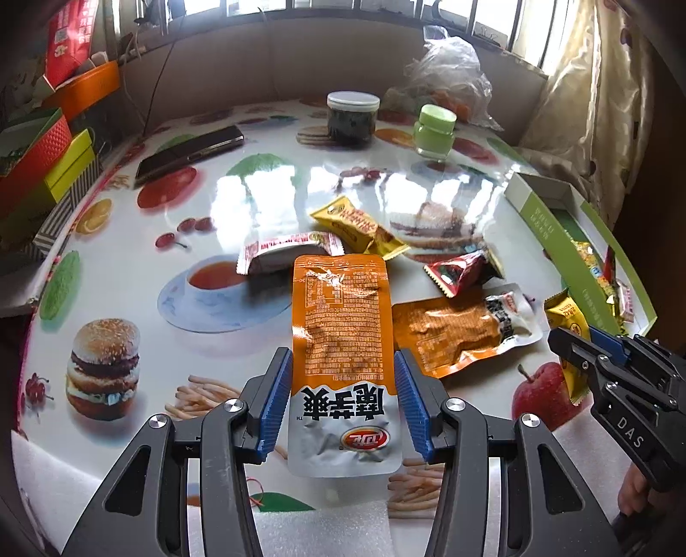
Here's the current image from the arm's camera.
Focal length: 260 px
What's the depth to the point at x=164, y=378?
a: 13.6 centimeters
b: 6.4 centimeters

a

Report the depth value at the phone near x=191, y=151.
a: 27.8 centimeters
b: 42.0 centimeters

a

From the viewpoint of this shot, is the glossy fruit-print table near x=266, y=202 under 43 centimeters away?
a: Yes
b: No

a

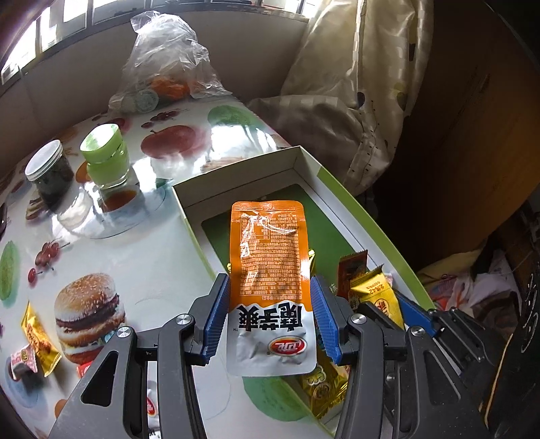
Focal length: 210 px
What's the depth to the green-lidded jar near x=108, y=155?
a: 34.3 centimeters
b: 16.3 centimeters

b

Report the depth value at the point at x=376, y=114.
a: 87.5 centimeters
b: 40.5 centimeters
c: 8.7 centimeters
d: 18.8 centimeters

b

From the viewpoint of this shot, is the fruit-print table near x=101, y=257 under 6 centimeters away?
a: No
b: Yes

a

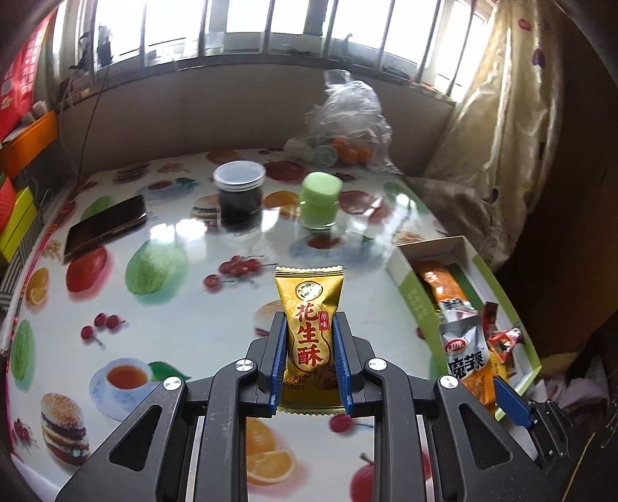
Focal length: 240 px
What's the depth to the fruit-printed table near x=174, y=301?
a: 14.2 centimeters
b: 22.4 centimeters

b

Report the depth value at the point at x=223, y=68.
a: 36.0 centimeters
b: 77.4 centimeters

a

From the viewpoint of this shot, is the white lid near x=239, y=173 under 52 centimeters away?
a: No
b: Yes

b

